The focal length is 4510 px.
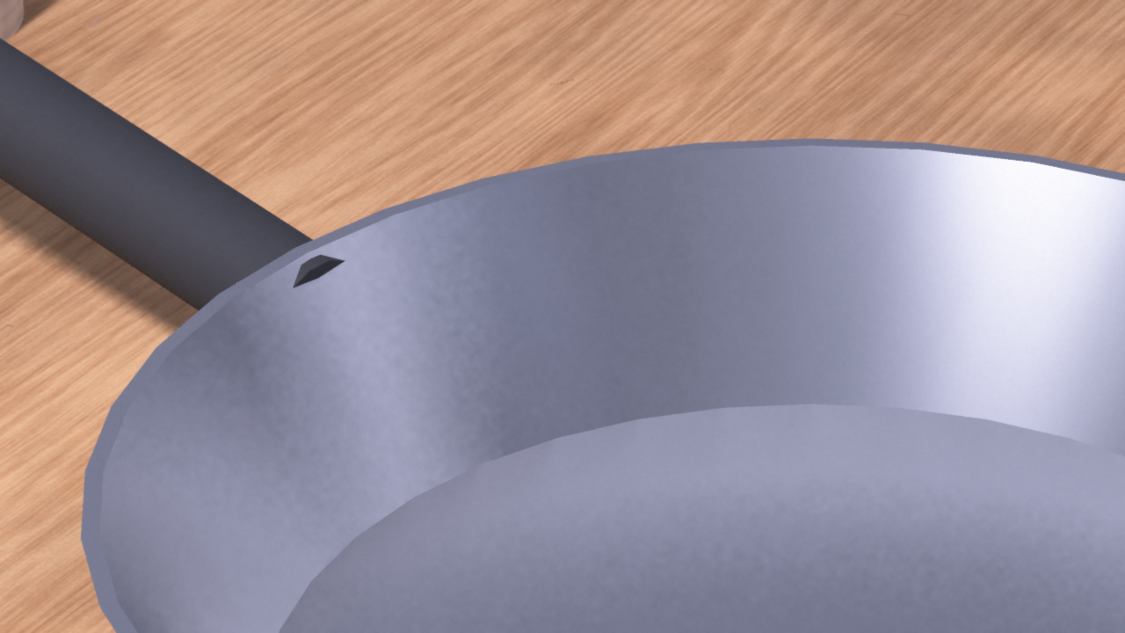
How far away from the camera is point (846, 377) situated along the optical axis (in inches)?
32.60

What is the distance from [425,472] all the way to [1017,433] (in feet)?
0.354

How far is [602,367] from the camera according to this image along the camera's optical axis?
82.3 cm

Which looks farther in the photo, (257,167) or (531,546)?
(257,167)

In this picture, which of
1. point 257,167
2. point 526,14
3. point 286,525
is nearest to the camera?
point 286,525

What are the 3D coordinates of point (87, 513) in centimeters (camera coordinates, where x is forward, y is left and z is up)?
(71.9, 7.6, -3.1)

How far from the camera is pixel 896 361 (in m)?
0.827

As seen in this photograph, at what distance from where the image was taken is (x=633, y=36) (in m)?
0.978

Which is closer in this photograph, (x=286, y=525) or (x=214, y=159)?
(x=286, y=525)

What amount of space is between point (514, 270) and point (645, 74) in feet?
0.496

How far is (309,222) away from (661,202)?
4.04 inches

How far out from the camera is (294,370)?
2.586ft

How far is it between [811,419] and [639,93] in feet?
0.486

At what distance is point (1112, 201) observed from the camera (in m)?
0.816

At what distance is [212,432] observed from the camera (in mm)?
768

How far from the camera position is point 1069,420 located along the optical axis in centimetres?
81.7

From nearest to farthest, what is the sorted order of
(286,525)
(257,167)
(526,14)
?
1. (286,525)
2. (257,167)
3. (526,14)

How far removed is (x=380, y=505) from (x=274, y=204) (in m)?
0.131

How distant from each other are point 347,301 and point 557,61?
0.180 m

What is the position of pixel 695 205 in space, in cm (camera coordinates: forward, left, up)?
(82.8, -2.4, 2.0)

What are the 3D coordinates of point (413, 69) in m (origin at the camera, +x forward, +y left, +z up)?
(0.965, 0.032, 0.053)

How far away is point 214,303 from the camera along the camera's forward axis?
0.780 metres

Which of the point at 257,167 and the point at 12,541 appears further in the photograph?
the point at 257,167
